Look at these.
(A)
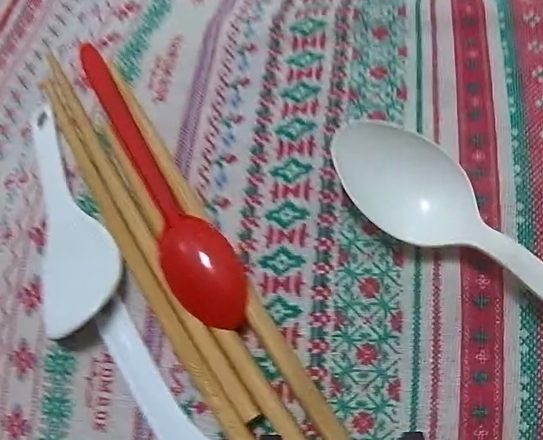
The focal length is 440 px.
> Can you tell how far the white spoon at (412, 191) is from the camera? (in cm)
16.3
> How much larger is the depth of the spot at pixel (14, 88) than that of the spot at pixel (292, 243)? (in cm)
11.1
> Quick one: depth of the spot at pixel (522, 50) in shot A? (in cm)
17.7
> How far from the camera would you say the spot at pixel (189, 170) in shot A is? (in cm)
21.0
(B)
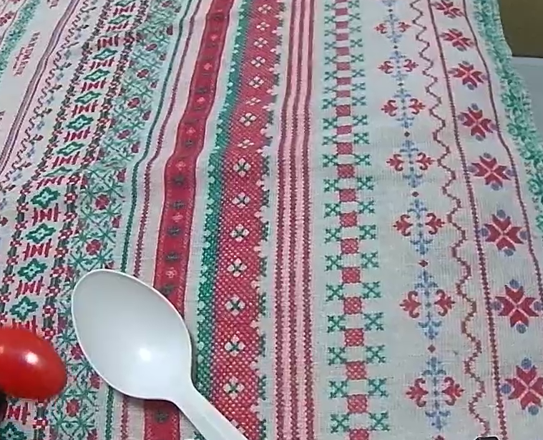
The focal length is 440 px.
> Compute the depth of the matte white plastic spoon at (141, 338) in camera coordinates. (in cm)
15.9
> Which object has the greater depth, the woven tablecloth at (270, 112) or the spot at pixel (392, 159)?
woven tablecloth at (270, 112)
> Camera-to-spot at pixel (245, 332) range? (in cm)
15.6
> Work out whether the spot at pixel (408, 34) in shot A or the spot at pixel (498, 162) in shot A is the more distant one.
spot at pixel (408, 34) in shot A
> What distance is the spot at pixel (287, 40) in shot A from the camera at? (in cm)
22.0
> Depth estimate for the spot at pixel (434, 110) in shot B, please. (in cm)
17.6
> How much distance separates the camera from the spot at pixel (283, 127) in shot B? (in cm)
19.1
